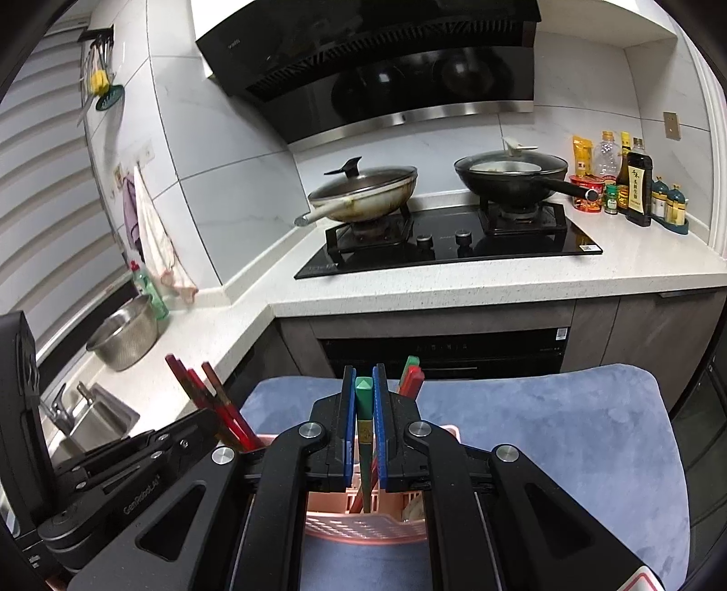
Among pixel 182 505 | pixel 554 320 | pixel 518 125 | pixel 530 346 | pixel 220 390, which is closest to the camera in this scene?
pixel 182 505

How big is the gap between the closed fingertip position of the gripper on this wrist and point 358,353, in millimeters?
553

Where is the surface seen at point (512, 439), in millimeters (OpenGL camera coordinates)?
(179, -164, -283)

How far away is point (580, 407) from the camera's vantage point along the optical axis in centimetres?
27.6

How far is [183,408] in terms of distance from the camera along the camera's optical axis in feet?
1.28

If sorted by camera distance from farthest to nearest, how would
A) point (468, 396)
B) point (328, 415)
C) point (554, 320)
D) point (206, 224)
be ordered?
point (206, 224) > point (554, 320) > point (468, 396) > point (328, 415)

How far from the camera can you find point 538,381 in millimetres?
338

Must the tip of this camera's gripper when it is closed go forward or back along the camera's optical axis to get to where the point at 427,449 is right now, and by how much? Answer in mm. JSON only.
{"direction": "back", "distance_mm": 60}

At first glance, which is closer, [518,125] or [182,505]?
[182,505]

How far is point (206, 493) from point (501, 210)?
807mm

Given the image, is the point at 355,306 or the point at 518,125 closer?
the point at 355,306

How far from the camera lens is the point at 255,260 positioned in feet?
2.58

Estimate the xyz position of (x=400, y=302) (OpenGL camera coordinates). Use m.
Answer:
(0.066, 0.006, -0.544)

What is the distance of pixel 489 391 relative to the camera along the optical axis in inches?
13.93

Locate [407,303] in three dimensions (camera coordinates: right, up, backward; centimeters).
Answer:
(8.0, 0.3, -54.1)

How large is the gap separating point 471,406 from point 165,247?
786 millimetres

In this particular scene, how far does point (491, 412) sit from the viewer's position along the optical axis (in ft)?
1.07

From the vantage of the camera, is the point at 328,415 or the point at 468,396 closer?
the point at 328,415

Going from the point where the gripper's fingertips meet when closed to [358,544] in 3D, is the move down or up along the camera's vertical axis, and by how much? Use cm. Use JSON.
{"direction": "down", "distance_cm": 22.5}

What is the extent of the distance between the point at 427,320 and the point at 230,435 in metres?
0.44

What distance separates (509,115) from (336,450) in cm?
106.7

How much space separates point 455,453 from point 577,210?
97.2 cm

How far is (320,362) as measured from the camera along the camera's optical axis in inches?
29.02

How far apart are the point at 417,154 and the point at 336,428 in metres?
1.01

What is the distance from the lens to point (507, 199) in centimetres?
59.6

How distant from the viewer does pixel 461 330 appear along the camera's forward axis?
0.56m

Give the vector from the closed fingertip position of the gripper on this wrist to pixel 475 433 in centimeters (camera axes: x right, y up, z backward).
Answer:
(13.6, -12.4, -17.9)
